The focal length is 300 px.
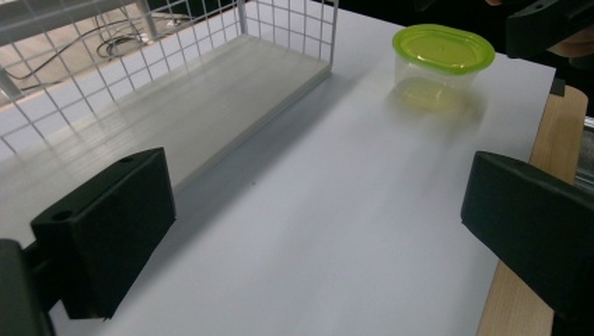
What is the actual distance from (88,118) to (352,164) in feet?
0.899

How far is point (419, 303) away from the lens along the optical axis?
20.4cm

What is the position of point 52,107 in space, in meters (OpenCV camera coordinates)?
(-0.279, -0.069, 0.345)

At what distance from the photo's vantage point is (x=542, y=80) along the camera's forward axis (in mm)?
392

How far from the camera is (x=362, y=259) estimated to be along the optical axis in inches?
8.87

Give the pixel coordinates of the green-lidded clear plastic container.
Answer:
(443, 58)

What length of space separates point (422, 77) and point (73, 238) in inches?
13.45

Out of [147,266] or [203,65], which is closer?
[147,266]

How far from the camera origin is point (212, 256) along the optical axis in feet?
0.740

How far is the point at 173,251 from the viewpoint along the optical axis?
228mm

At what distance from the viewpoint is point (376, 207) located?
0.843ft

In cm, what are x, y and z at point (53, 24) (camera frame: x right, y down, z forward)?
(-111.3, -65.9, 138.7)

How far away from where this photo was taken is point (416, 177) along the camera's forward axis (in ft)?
0.918

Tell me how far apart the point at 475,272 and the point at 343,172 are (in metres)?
0.129

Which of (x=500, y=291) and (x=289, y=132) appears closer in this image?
(x=500, y=291)

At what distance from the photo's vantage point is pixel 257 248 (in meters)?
0.231

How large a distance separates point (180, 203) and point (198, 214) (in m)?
0.021

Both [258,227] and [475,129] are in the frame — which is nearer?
[258,227]
